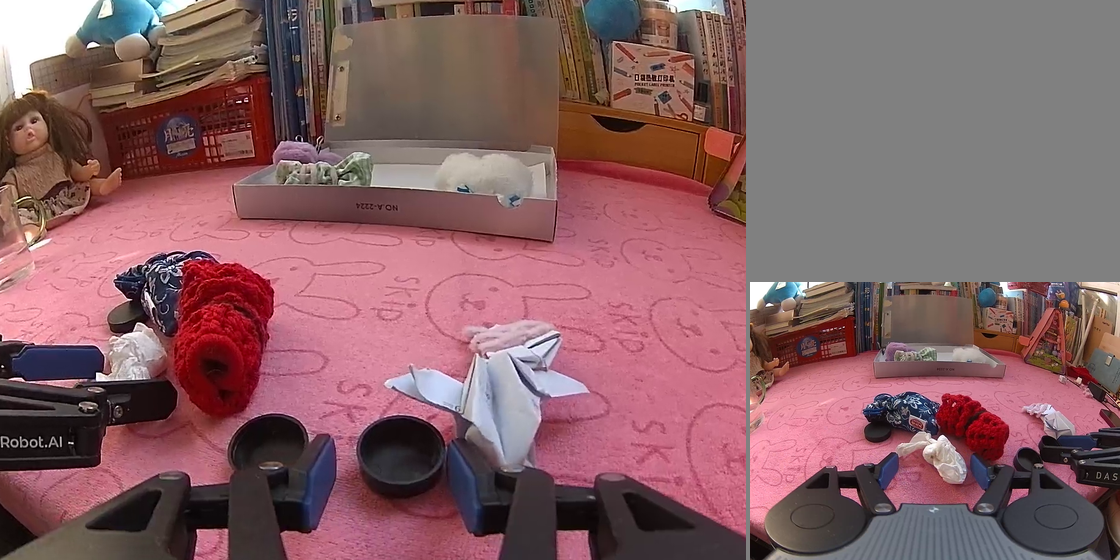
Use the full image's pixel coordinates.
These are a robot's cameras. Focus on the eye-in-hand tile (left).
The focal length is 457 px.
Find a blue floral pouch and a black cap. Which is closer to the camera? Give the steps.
Blue floral pouch: at (159, 291), depth ≈ 24.4 cm
Black cap: at (401, 454), depth ≈ 16.2 cm
Comparison: 16.2 < 24.4
Closer to the camera: black cap
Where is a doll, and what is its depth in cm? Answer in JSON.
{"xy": [42, 162], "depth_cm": 49.0}
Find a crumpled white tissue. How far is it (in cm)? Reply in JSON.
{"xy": [134, 355], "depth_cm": 19.8}
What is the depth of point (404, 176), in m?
0.50
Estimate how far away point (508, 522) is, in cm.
7.3
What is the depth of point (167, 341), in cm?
25.1
